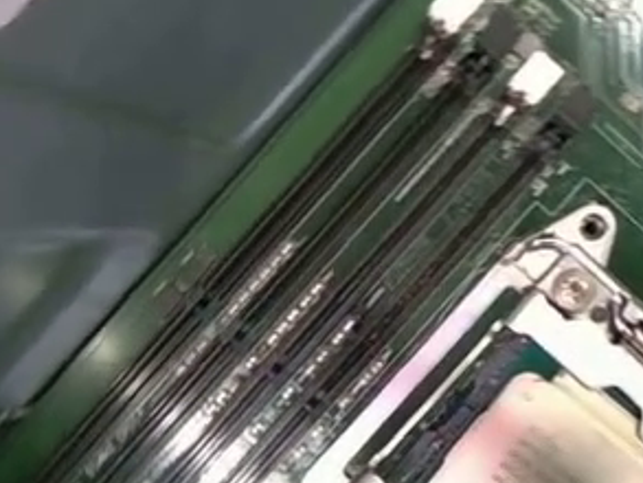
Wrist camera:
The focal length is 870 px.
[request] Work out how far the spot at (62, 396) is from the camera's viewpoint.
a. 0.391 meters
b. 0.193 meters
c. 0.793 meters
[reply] b
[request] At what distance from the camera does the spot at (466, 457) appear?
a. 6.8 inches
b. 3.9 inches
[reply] a
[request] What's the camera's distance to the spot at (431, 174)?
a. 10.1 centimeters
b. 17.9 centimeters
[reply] b
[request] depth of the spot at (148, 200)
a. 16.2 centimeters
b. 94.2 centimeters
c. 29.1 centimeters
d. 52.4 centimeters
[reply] a
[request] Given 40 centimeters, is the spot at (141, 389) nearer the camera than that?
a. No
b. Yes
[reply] b
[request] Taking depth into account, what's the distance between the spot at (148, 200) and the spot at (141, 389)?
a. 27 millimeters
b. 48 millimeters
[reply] b
